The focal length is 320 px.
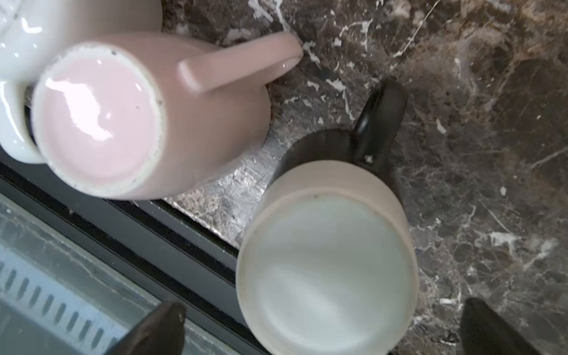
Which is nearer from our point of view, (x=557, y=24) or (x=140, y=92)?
(x=140, y=92)

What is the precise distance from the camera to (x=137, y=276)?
0.25 metres

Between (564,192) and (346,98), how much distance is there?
0.502 ft

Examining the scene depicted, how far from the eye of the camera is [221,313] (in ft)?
0.81

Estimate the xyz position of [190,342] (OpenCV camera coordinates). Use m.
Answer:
(-0.065, 0.109, 0.254)

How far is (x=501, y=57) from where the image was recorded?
0.18m

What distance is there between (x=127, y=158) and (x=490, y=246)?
0.22 meters

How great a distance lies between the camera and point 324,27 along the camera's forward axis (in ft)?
0.64

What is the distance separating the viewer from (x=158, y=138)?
0.389 feet

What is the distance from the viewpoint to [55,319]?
0.884 feet

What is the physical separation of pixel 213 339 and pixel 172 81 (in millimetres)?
194

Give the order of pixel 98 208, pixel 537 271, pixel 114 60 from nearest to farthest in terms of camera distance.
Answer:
1. pixel 114 60
2. pixel 537 271
3. pixel 98 208

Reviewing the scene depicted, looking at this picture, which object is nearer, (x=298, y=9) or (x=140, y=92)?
(x=140, y=92)

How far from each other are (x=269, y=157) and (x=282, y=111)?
0.099 feet

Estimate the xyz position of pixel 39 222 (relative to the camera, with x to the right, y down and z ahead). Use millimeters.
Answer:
(-173, 28, 256)

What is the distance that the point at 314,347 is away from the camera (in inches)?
4.73

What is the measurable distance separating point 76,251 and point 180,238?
7.5 centimetres

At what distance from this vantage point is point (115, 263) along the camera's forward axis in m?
0.25

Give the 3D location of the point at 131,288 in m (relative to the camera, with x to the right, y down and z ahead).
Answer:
(-0.107, 0.072, 0.253)

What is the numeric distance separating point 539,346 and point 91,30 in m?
0.32

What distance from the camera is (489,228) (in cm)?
20.1

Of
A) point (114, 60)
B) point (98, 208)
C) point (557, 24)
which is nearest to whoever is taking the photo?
point (114, 60)

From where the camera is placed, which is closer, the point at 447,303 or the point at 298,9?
the point at 298,9
